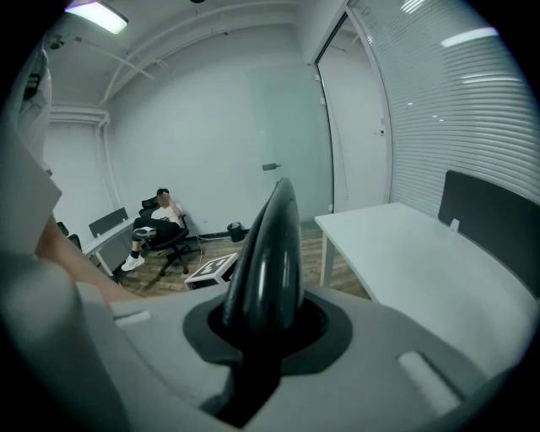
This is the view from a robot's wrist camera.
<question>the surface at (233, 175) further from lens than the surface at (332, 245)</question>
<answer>Yes.</answer>
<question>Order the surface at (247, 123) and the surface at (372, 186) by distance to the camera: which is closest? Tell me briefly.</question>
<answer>The surface at (247, 123) is nearer the lens.</answer>
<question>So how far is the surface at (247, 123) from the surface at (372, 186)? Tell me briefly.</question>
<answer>Roughly 2.22 m in a straight line.</answer>
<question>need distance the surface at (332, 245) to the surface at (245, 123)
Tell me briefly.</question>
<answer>Best guess: 1.68 m.</answer>
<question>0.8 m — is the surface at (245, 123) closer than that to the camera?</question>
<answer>No.</answer>
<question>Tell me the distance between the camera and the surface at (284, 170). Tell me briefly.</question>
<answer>The camera is 1.57 m from the surface at (284, 170).</answer>
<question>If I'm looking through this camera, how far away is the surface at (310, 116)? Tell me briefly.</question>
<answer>Close to 1.29 m.</answer>
